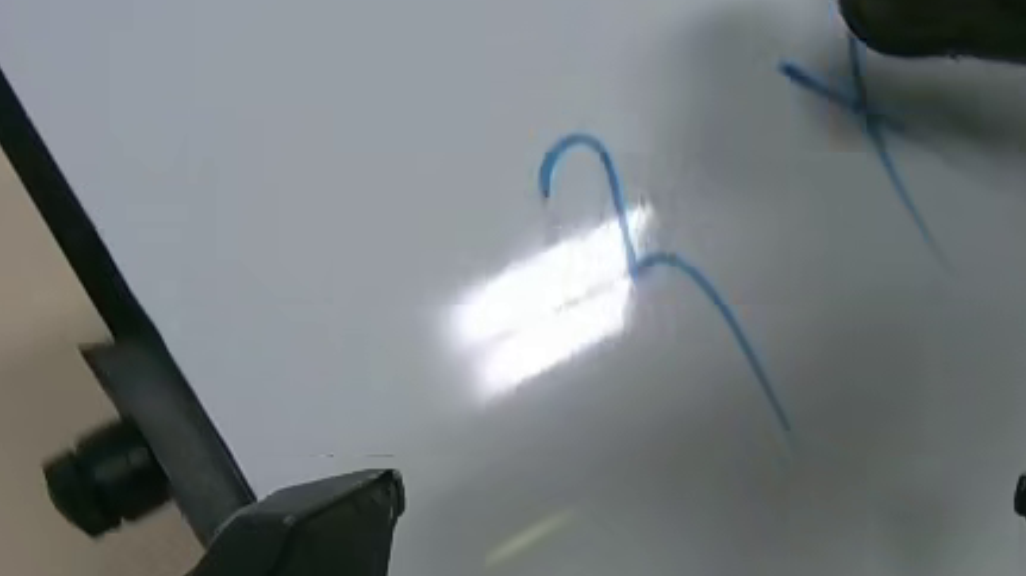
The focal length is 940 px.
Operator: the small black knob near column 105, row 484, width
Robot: about 1.4 cm
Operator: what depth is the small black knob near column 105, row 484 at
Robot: about 12.5 cm
